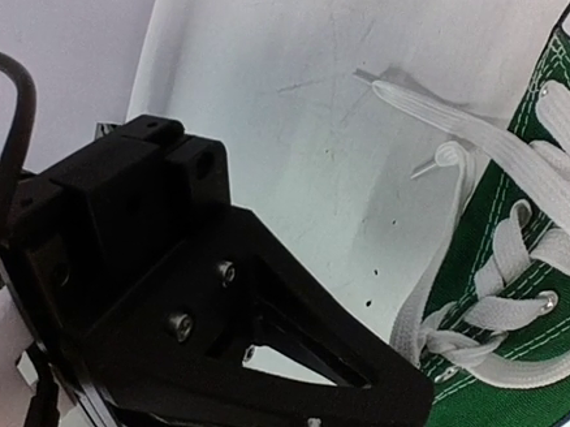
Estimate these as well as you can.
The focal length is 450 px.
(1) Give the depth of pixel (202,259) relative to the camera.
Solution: 4.7 inches
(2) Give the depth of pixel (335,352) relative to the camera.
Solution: 4.2 inches
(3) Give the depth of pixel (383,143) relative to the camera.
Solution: 8.6 inches
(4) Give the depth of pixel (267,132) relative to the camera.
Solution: 11.9 inches
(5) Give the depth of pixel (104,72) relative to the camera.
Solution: 21.8 inches
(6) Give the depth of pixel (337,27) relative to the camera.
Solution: 9.6 inches
